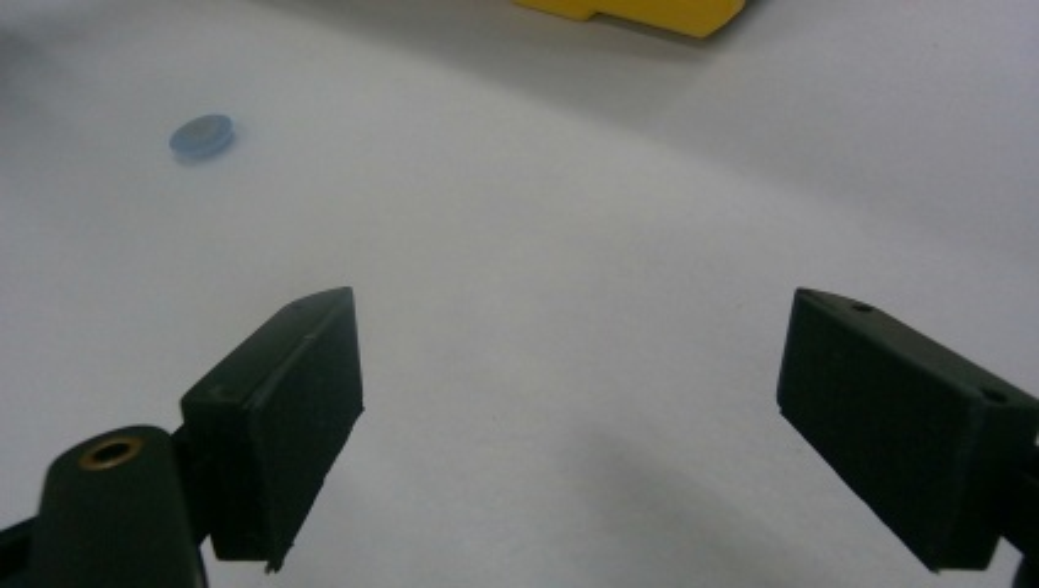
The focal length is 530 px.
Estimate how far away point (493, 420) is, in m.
0.16
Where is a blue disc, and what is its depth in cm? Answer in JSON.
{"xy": [202, 135], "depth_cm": 25.0}
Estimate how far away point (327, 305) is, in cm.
9.1
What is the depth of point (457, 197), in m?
0.21
